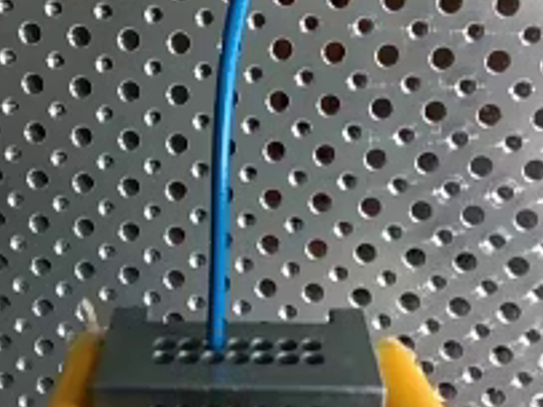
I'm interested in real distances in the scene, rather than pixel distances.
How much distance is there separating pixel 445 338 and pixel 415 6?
13.6 cm

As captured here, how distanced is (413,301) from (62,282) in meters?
0.153

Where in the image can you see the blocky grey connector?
(236,370)

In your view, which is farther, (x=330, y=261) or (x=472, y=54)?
(x=330, y=261)

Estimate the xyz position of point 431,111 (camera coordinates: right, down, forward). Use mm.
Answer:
(62, -36, 318)

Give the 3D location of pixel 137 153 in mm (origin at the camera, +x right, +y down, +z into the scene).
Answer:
(-55, -20, 330)

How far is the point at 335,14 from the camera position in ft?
1.007

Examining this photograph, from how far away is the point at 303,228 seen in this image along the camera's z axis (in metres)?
0.334

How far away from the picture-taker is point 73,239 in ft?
1.130

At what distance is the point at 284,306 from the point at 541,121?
12.7cm

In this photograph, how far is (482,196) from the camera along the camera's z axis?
32.3 centimetres

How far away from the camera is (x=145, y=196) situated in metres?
0.335

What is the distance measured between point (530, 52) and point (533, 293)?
0.319ft

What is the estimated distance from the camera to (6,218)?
34.4cm

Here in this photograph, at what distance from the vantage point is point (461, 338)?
34.2 cm

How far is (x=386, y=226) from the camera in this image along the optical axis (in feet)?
1.083

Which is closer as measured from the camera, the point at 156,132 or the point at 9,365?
the point at 156,132

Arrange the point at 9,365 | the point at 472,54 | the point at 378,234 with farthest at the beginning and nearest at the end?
the point at 9,365
the point at 378,234
the point at 472,54
